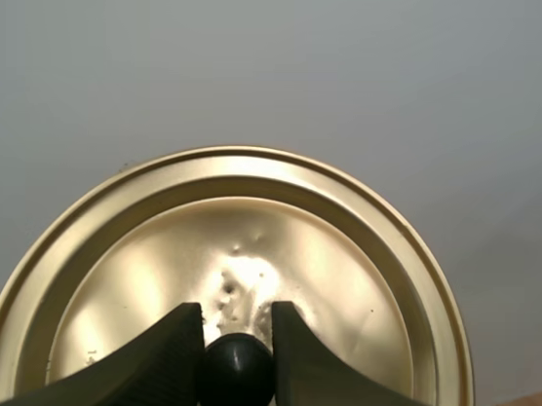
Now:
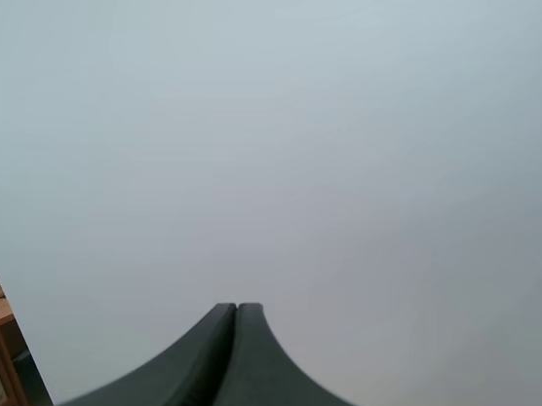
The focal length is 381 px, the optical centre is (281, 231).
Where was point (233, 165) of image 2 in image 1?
[22, 194]
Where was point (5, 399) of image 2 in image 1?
out of view
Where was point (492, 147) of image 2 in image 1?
[393, 158]
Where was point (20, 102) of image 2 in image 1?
out of view
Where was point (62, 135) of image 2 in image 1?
out of view
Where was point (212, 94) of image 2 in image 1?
out of view
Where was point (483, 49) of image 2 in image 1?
[392, 27]
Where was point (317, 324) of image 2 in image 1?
hidden
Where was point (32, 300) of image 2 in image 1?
out of view
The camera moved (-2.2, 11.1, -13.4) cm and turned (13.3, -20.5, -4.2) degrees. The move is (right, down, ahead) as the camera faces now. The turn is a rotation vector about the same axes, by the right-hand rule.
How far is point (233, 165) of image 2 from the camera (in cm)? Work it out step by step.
Match in image 1: (22, 194)
Lens distortion: small
Corrected for the turn = (22, 194) rotated by (-13.3, 20.5, 4.2) degrees = (188, 271)
Disparity in y = 271 - 165 = 106 px
Pixels from centre = 271 - 231 = 40 px
Depth = (focal length × move down - pixels from centre × move ahead) / disparity = (381 × 11.1 - 40 × (-13.4)) / 106 = (4229.1 - (-536)) / 106 = 4765.1 / 106 = 45.0 cm
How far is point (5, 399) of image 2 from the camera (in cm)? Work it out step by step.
Match in image 1: out of view, so can't triangulate
Depth ≈ 171.2 cm
